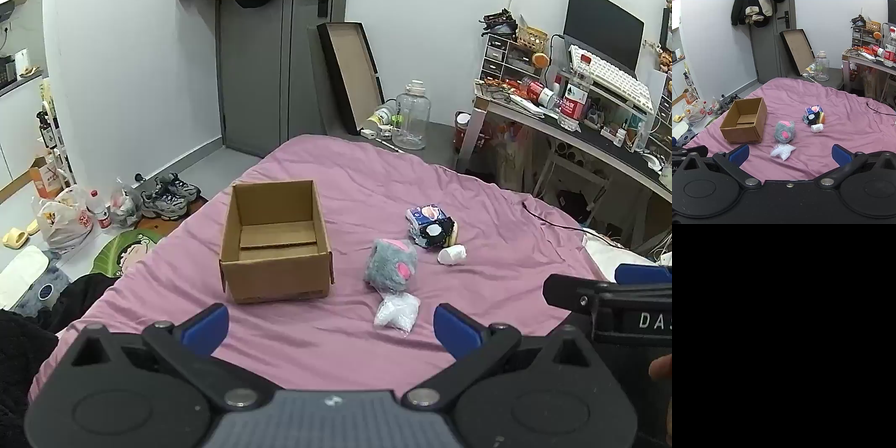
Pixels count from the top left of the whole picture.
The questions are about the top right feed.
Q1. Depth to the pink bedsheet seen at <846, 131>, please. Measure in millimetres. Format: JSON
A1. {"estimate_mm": 489}

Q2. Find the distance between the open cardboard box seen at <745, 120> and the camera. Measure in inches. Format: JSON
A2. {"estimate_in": 24.6}

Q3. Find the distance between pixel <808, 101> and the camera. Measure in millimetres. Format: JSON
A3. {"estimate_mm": 693}

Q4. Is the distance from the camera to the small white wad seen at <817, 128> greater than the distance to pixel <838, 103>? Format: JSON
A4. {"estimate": false}

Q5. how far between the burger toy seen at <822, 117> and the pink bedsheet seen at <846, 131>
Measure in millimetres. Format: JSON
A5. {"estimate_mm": 120}

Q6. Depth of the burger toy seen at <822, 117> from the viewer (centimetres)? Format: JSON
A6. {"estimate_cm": 52.3}

